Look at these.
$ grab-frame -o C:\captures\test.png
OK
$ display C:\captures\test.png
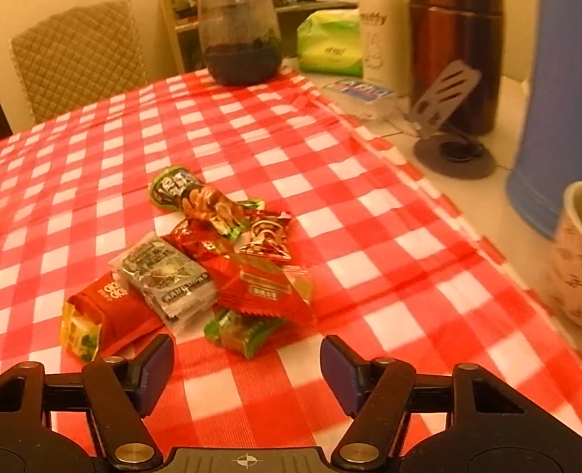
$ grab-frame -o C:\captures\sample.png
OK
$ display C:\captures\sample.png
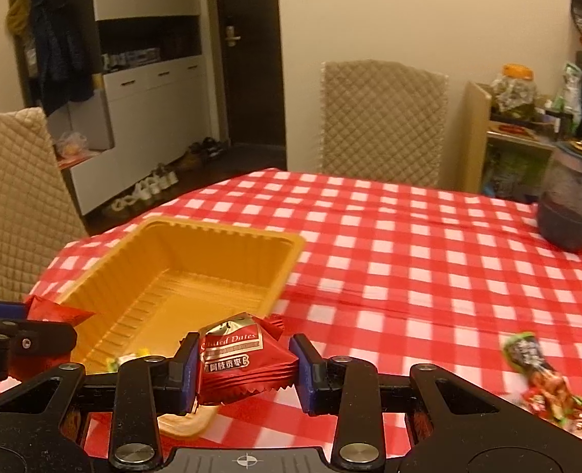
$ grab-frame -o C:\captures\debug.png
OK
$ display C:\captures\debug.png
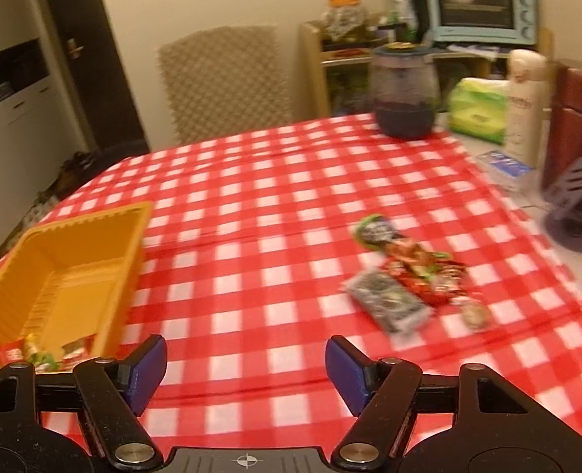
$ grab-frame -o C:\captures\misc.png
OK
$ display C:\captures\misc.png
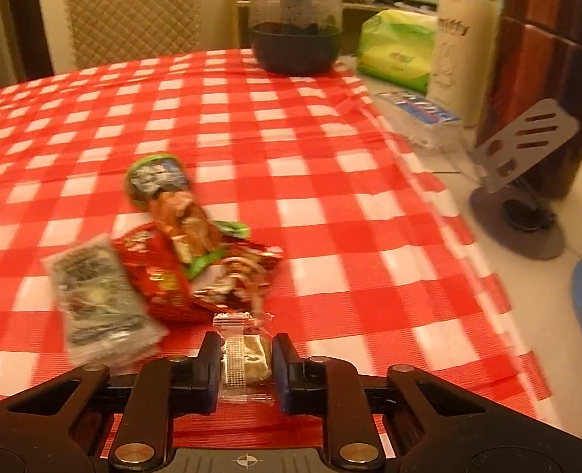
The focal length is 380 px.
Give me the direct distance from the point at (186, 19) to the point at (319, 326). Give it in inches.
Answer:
44.8 in
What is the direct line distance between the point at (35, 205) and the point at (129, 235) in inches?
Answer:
4.7 in
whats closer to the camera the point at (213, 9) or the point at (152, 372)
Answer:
the point at (152, 372)
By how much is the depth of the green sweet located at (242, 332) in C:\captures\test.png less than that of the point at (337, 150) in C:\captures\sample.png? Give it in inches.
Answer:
43.6 in
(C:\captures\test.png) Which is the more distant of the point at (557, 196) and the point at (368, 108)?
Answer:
the point at (368, 108)
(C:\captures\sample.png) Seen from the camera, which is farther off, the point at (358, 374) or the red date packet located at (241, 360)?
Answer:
the red date packet located at (241, 360)
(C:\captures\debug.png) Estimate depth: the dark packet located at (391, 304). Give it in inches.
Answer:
13.4 in
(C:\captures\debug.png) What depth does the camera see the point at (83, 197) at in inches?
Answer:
26.4 in
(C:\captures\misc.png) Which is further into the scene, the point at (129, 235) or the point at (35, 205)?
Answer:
the point at (35, 205)
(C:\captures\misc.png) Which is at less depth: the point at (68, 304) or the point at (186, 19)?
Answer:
the point at (68, 304)
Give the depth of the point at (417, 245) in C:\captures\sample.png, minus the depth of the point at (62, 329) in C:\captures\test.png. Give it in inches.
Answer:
12.8 in
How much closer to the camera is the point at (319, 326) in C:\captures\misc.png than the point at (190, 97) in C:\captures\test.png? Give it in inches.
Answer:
14.4 in
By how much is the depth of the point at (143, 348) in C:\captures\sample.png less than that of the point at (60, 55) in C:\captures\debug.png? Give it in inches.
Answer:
87.9 in
